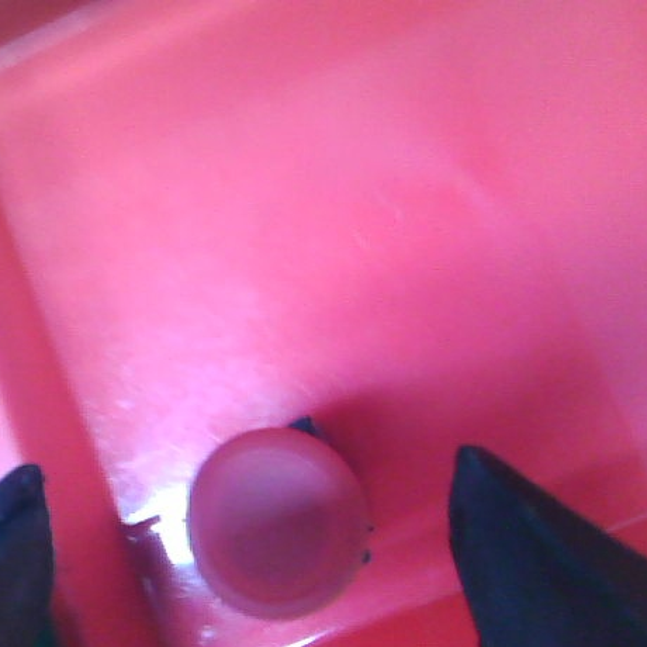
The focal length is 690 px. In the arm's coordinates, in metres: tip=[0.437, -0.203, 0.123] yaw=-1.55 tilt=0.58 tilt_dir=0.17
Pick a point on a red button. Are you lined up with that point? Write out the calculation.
Red button: at (277, 522)
Where the gripper would land: (272, 504)
Error right in the picture ≈ 0.001 m
Error up in the picture ≈ -0.004 m
Picture right, in the arm's axes = (cos(yaw), sin(yaw)) = (cos(-1.55), sin(-1.55)) = (0.021, -1.000)
Picture up, in the arm's axes = (-sin(yaw), cos(yaw)) = (1.000, 0.021)
Move = error right × picture right + error up × picture up = 0.001 × (0.021, -1.000) + (-0.004) × (1.000, 0.021) = (-0.004, -0.001) m
Goal = tip + move = (0.437, -0.203) + (-0.004, -0.001) = (0.433, -0.204) m
Distance to move = √((-0.004)² + (-0.001)²) = 0.004 m
Lined up (within 0.02 m)? 0.004 < 0.02, so yes
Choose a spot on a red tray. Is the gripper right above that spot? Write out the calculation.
Red tray: at (388, 211)
Where the gripper would land: (272, 504)
Error right in the picture ≈ 0.035 m
Error up in the picture ≈ 0.086 m
Picture right, in the arm's axes = (cos(yaw), sin(yaw)) = (cos(-1.55), sin(-1.55)) = (0.021, -1.000)
Picture up, in the arm's axes = (-sin(yaw), cos(yaw)) = (1.000, 0.021)
Move = error right × picture right + error up × picture up = 0.035 × (0.021, -1.000) + 0.086 × (1.000, 0.021) = (0.087, -0.033) m
Goal = tip + move = (0.437, -0.203) + (0.087, -0.033) = (0.524, -0.236) m
Distance to move = √(0.087² + (-0.033)²) = 0.093 m
Lined up (within 0.02 m)? 0.093 ≥ 0.02, so no
